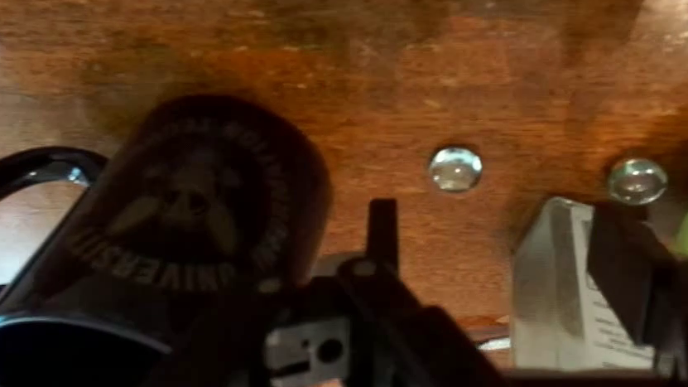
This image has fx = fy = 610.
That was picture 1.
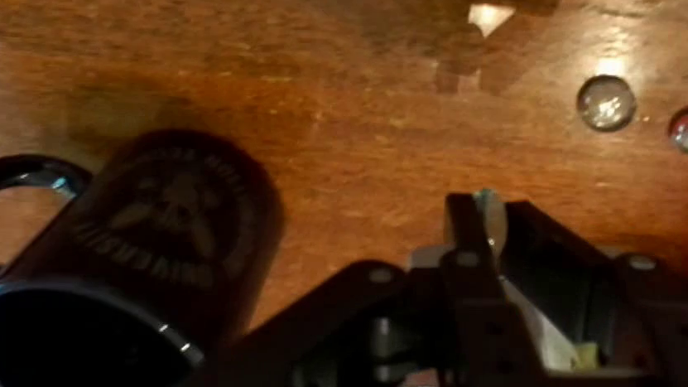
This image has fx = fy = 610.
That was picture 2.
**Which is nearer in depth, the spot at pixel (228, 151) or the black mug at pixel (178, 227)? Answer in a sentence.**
The closer one is the black mug at pixel (178, 227).

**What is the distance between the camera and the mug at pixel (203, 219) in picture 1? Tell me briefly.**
Estimated at 17 centimetres.

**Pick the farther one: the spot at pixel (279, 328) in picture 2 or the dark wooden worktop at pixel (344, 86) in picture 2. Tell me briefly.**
The dark wooden worktop at pixel (344, 86) in picture 2.

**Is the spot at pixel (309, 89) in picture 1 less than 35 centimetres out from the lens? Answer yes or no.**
Yes.

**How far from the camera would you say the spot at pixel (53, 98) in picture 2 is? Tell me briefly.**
About 26 centimetres from the camera.

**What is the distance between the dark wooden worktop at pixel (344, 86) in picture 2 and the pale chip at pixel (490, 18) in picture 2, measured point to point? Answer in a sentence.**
It's about 6 centimetres.

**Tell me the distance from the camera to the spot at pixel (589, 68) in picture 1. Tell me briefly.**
Approximately 18 centimetres.

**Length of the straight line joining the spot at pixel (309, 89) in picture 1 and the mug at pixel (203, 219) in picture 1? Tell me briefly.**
6 centimetres

